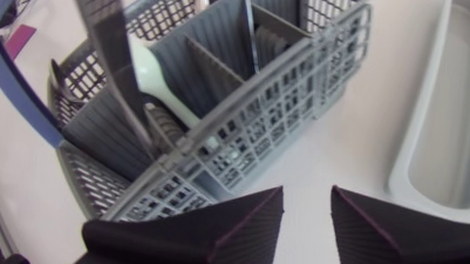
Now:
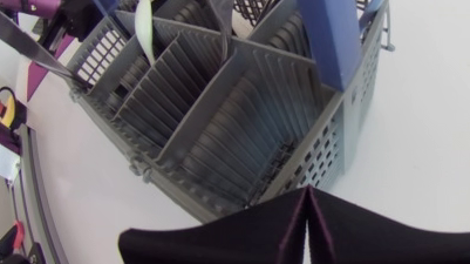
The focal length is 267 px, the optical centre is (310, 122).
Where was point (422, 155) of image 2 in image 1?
hidden
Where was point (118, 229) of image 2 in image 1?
[54, 199]
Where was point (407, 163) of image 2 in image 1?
hidden
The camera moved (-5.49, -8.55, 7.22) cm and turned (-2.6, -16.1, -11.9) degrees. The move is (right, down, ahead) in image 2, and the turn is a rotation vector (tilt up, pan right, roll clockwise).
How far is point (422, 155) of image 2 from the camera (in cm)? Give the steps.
Match in image 1: hidden, so can't triangulate
Depth by eye ≈ 20.4 cm
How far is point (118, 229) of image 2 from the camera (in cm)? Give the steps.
Match in image 1: (54, 199)
Lens distortion: too large to triangulate
Depth by eye ≈ 20.3 cm
